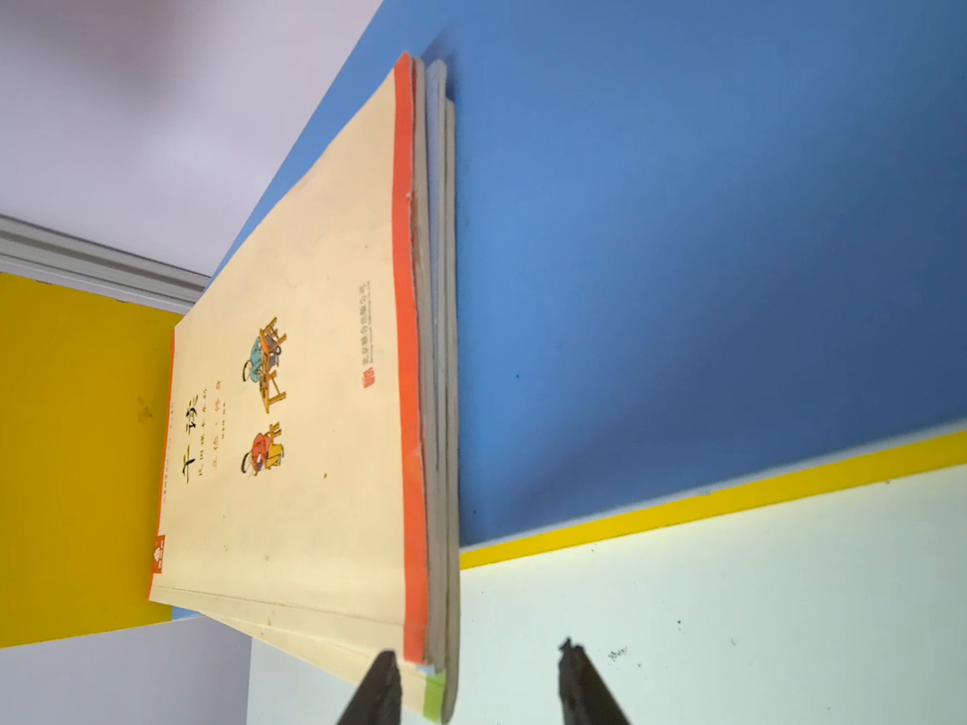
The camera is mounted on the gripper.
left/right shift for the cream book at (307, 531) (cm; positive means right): -5.6
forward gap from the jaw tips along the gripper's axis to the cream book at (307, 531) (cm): 5.9
